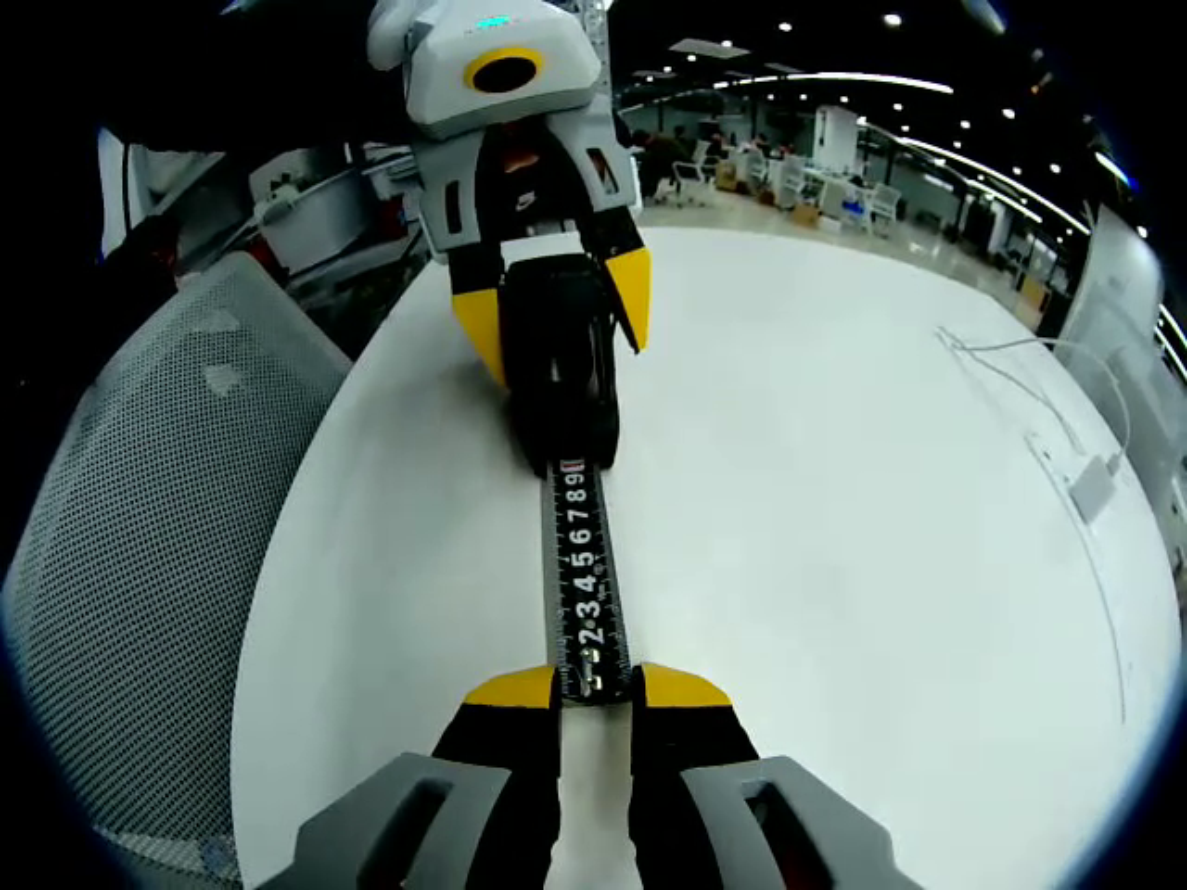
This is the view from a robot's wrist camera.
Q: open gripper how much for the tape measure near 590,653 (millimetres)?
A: Approximately 25 millimetres
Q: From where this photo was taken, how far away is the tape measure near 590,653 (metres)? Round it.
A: Approximately 0.12 metres
